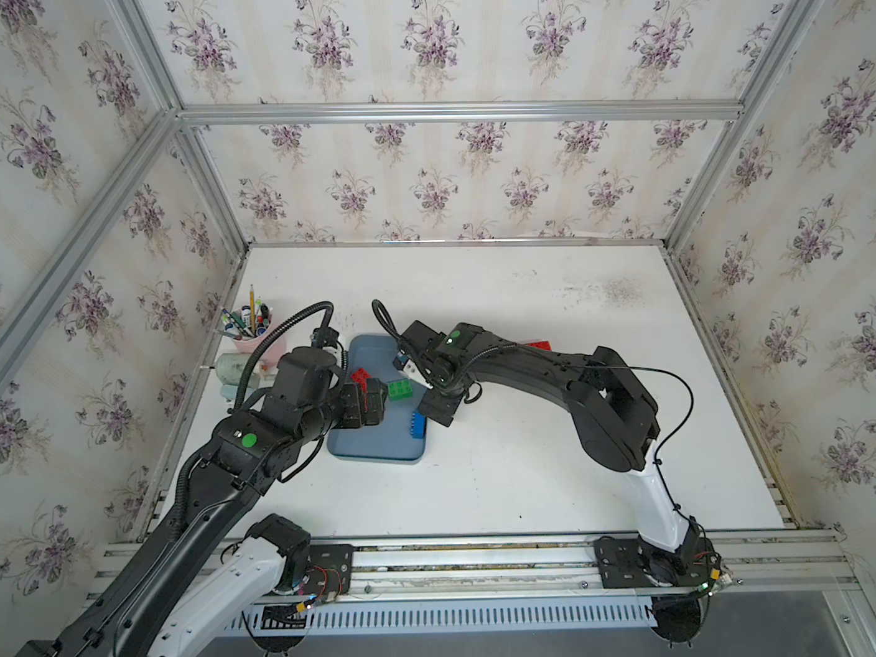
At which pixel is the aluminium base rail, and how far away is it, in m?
(511, 585), 0.740 m
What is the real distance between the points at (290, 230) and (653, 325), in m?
0.970
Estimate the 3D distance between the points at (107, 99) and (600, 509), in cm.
113.2
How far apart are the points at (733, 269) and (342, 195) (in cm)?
96.1
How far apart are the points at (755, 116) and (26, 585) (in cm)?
150.1
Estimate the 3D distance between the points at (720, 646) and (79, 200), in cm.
122.2
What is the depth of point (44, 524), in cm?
66.1
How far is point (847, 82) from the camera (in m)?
0.764
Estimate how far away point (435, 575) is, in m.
0.749
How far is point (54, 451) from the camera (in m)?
0.677
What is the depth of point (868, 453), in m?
0.731
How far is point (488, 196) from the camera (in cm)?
118.8
